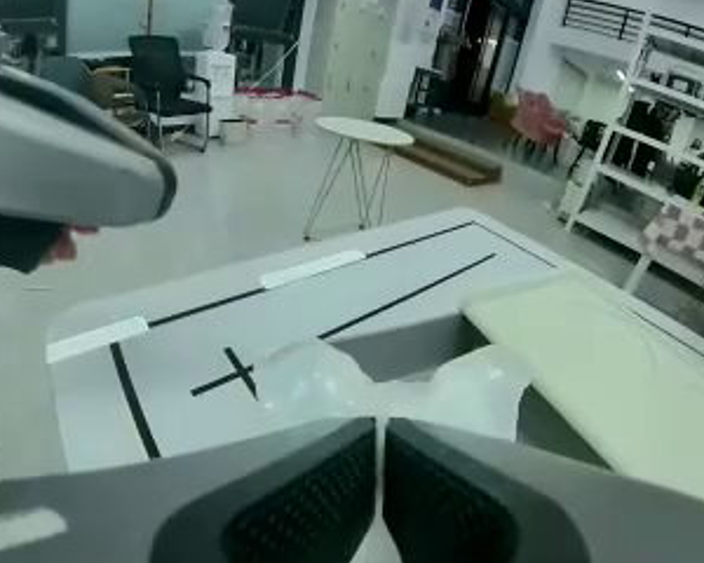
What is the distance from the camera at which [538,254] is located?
0.475 meters

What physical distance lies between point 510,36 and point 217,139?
4.351 metres

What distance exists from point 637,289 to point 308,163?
2.744 meters

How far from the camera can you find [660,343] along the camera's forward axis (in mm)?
219

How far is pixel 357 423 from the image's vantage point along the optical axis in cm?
10.3

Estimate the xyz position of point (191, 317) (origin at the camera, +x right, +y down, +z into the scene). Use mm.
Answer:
(-130, 31, 277)

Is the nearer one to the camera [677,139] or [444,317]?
[444,317]

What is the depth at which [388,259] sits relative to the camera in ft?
1.313

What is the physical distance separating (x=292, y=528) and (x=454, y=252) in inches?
15.91

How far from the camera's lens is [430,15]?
3929 millimetres

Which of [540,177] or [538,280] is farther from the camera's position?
[540,177]

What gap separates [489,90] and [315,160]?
336.4 cm

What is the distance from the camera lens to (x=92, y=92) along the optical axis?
2125mm

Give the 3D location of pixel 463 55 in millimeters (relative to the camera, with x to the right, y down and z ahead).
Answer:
(1597, -3302, 4374)

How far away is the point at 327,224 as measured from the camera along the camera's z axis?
209.9 centimetres

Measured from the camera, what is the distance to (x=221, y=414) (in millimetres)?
220

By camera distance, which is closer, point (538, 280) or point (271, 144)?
point (538, 280)
